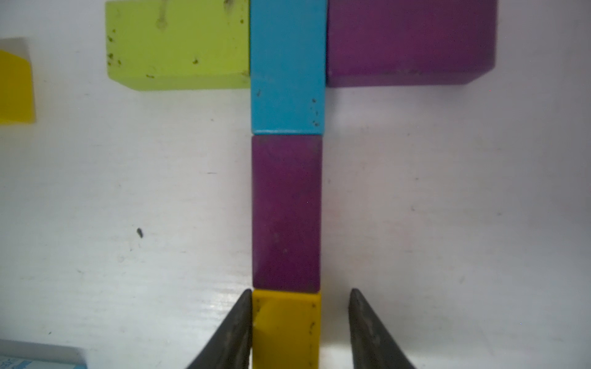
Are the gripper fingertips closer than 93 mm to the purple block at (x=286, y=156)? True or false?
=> true
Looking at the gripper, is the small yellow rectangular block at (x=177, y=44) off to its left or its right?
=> left
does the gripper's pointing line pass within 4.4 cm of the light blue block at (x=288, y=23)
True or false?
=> false
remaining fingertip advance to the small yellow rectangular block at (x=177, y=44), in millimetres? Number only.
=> 32
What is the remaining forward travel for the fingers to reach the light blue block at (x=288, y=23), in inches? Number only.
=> 1.2
